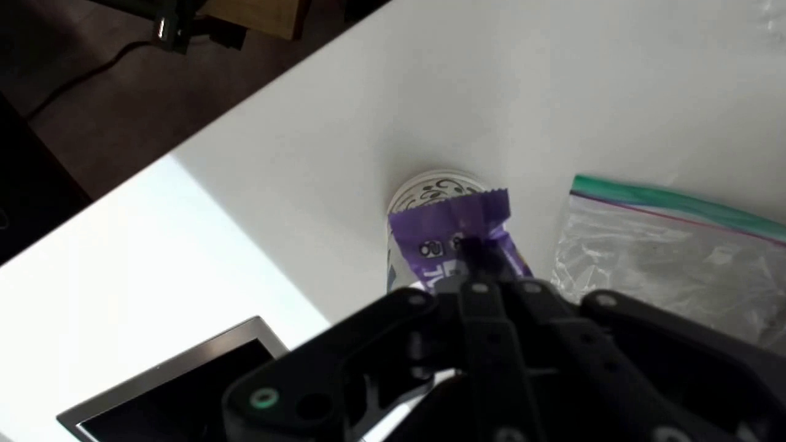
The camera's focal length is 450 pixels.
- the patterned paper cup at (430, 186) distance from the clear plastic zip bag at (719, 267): 211 millimetres
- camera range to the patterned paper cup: 309 millimetres
